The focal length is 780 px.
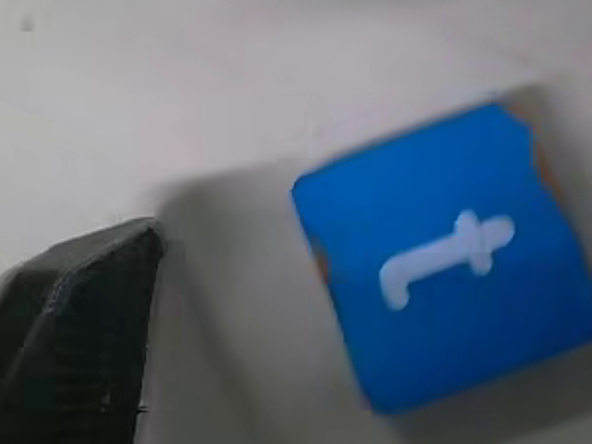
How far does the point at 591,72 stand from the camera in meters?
0.103

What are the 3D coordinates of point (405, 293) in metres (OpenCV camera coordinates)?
(0.013, 0.008, 0.091)

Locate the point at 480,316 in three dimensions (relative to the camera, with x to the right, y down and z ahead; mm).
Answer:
(21, 11, 90)

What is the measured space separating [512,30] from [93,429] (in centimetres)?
7.3

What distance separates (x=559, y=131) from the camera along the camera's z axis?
0.336ft

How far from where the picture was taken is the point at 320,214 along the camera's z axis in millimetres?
94

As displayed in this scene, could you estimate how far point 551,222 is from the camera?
91 mm

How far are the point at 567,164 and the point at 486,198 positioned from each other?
0.018 metres

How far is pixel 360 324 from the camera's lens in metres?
0.091

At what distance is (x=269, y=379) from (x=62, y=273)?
37 millimetres

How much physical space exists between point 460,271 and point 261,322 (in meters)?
0.029

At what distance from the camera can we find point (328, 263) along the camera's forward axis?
93mm

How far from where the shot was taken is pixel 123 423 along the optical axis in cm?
8.8

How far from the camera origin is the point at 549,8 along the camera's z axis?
4.10 inches

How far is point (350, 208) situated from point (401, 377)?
0.021m

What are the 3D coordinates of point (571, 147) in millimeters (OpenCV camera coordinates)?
(37, -10, 102)

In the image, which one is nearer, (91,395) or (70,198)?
(91,395)

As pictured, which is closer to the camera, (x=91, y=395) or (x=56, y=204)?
(x=91, y=395)

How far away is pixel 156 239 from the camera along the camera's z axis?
0.307 ft

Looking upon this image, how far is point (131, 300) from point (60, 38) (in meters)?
0.044
